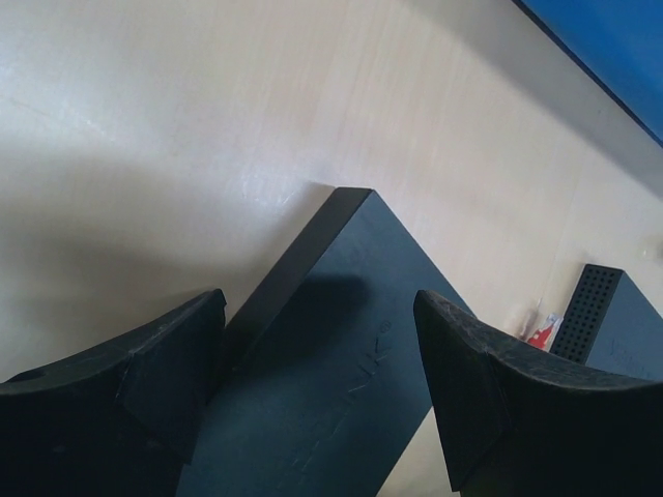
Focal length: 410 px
From the wrist camera view, how far is the smaller black perforated box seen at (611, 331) from the fingertips? Roughly is fine.

24cm

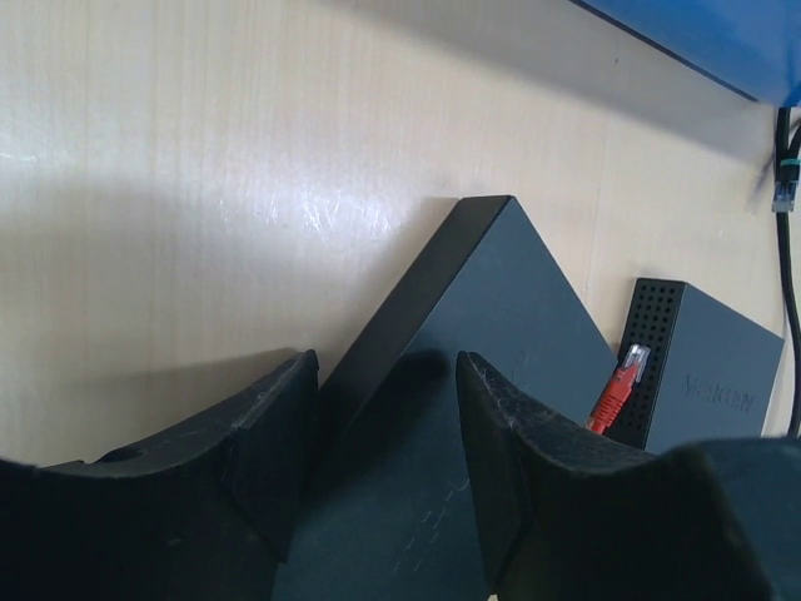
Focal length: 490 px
From the wrist camera view, how far is the smaller black perforated box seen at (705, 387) from the fingertips? Roughly is fine.

21cm

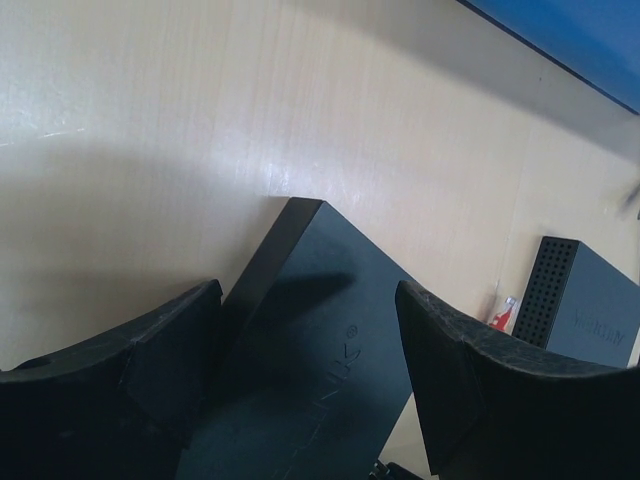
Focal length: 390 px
From the wrist camera view, how far is the smaller black perforated box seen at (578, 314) from the fingertips? Roughly is fine.

23cm

